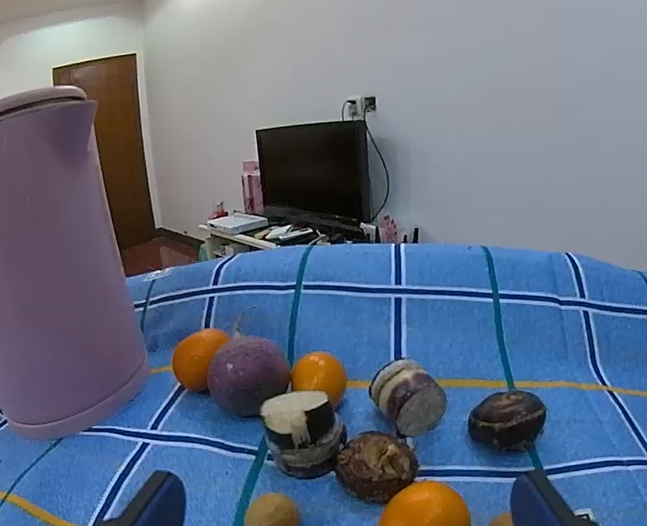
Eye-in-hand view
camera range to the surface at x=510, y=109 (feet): 4
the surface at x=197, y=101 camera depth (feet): 10
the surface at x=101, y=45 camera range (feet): 12
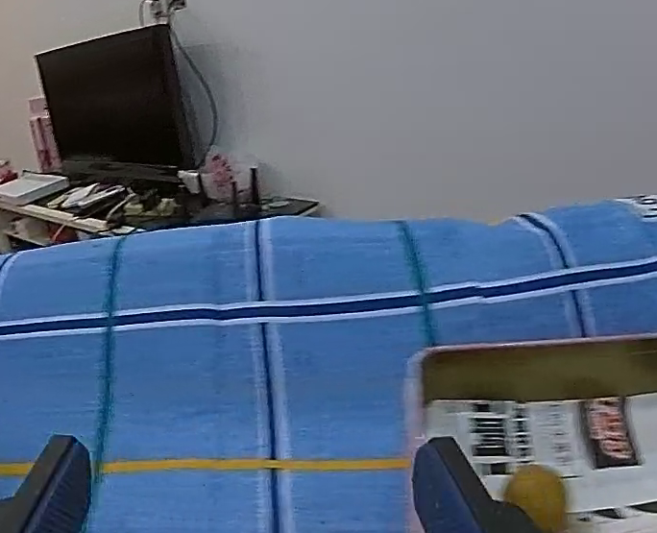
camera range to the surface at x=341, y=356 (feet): 1
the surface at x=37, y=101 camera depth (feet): 7
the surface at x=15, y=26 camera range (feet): 7
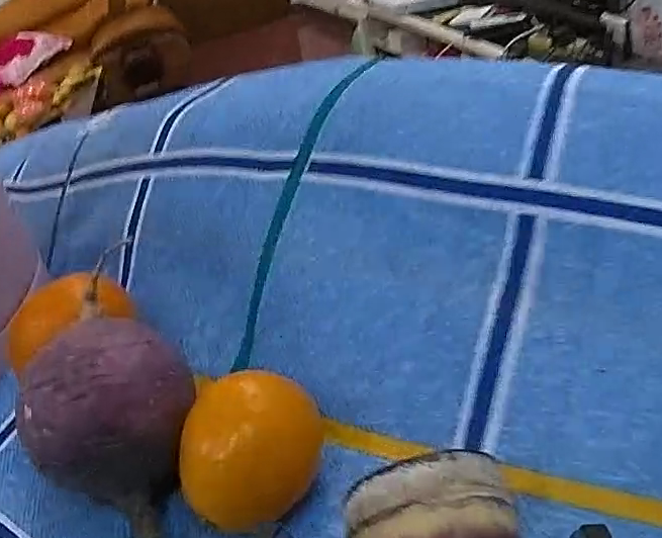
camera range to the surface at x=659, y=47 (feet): 4
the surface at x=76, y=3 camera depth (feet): 11
